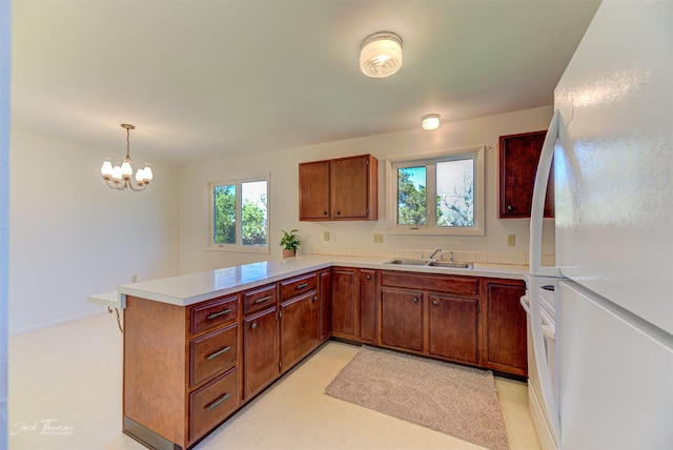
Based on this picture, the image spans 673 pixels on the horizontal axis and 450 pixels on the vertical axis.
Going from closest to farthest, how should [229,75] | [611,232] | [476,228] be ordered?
[611,232]
[229,75]
[476,228]

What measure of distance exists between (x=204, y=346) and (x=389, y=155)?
2.64 meters

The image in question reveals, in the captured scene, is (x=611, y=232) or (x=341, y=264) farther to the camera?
(x=341, y=264)

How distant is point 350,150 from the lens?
3.43 metres

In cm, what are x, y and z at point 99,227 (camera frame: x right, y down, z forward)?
(-331, 4, 380)

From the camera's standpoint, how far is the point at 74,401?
6.33 feet

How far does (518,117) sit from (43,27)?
3.55 metres

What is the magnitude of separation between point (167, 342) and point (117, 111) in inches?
92.9

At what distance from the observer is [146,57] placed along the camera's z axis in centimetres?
178

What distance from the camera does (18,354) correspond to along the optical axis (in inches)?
102

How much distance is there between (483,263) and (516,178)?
87cm

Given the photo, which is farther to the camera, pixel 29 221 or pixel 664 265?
pixel 29 221

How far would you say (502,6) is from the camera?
1.39 meters

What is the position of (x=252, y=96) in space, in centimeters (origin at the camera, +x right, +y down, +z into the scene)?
(-72, -111, 234)

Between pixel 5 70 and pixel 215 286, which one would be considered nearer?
pixel 5 70

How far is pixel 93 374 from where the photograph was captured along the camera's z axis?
2.27 meters

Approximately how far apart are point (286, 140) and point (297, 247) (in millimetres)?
1429

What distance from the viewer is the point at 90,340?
2949 mm

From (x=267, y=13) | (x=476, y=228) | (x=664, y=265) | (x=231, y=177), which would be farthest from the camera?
(x=231, y=177)

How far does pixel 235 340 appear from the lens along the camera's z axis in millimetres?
1718

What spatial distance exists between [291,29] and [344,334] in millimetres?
2597

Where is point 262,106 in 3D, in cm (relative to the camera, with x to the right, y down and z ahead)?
(-69, -110, 254)

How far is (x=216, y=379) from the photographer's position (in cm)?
160
